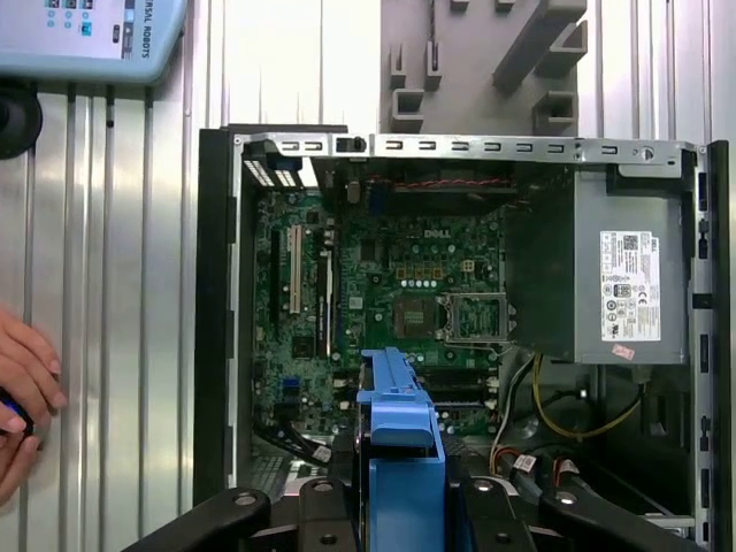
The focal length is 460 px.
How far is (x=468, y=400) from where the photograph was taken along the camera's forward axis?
0.447m

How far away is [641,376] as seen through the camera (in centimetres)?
38.2

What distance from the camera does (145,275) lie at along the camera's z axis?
18.48 inches

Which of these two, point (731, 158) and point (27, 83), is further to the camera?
point (27, 83)

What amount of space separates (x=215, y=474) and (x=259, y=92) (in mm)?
374

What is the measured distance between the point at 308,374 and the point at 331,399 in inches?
1.32

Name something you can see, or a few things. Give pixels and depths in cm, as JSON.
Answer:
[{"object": "blue carrier", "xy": [403, 449], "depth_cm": 13.1}]

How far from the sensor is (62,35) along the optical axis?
450 millimetres

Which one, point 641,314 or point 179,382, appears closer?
point 641,314

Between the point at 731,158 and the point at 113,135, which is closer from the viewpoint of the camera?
the point at 731,158

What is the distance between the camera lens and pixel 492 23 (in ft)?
1.569

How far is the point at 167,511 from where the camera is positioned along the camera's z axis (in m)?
0.462

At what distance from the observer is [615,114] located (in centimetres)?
48.8

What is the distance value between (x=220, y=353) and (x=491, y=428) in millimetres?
288

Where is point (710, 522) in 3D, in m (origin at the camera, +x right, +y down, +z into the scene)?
(0.235, 0.164, 0.308)

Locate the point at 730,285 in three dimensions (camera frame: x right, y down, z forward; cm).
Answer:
(24.9, 0.3, 30.7)

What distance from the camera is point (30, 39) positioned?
45.1 centimetres
